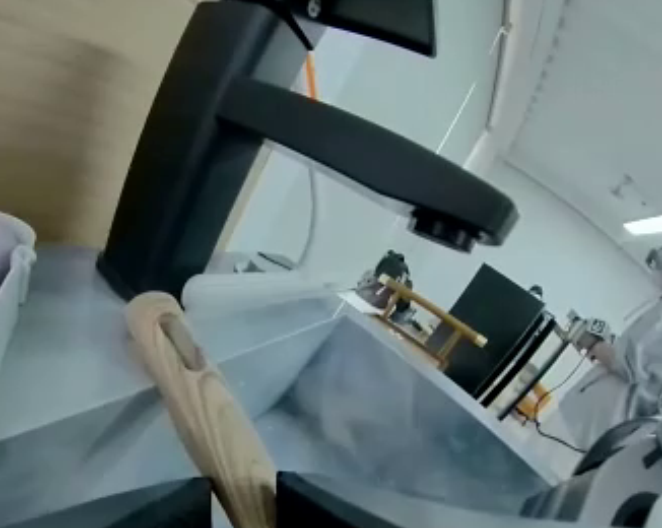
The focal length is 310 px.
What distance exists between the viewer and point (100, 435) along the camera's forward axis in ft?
0.262

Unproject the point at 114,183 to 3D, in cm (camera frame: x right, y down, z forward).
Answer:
(-14.1, -6.2, 17.5)

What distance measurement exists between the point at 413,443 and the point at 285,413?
14.7 centimetres

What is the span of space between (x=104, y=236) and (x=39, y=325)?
4.69 inches

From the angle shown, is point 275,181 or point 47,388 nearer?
point 47,388

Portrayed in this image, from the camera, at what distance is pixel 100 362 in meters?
0.088

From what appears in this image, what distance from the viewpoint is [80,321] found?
98 millimetres

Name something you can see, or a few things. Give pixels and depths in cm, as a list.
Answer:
- black tap [285,114]: 10.8 cm

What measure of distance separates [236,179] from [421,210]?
0.086 m

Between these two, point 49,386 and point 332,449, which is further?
point 332,449

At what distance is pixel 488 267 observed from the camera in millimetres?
1540

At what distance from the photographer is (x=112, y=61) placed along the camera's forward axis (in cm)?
13.9

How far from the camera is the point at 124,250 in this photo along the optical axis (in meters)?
0.130

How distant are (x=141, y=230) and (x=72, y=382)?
7.8 centimetres

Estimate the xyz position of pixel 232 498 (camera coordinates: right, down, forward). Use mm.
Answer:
(-33, 89, 90)

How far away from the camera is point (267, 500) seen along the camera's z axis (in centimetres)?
9.3

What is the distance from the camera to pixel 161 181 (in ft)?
0.404

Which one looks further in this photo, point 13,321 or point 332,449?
point 332,449
